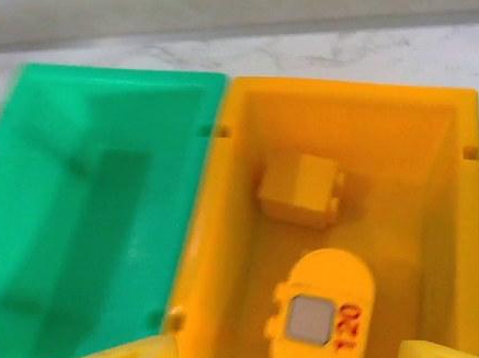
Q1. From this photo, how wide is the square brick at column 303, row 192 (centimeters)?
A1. 4.3 cm

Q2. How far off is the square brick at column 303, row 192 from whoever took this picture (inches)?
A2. 9.3 in

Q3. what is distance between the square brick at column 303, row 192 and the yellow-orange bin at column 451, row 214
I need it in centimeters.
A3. 7.9 cm

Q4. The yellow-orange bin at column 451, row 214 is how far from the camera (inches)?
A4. 7.6 in

